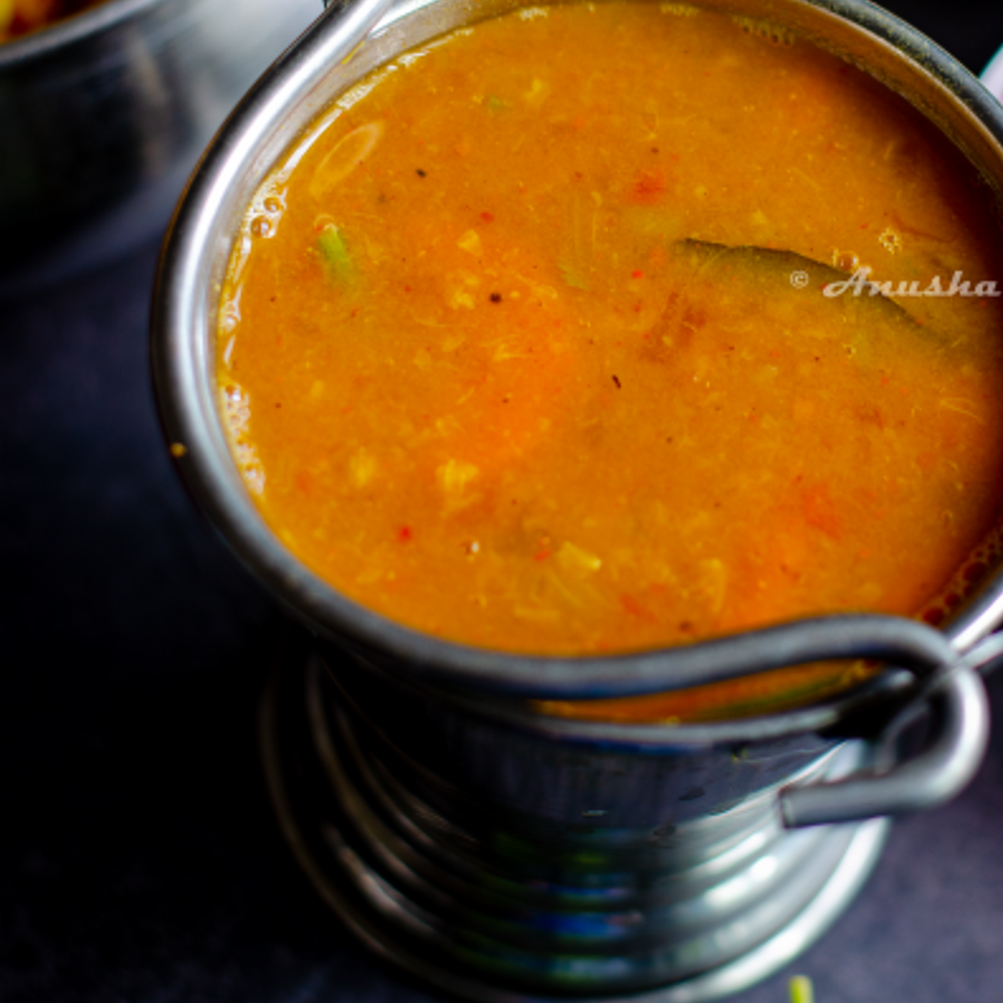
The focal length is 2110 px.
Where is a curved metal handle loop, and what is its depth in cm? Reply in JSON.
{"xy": [915, 771], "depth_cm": 19.8}
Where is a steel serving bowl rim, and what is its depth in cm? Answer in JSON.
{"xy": [654, 667], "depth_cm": 19.6}
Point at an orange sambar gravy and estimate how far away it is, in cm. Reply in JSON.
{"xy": [629, 343], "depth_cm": 23.3}
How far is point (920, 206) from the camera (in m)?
0.24
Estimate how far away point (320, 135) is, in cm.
23.8
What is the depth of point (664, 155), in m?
0.24
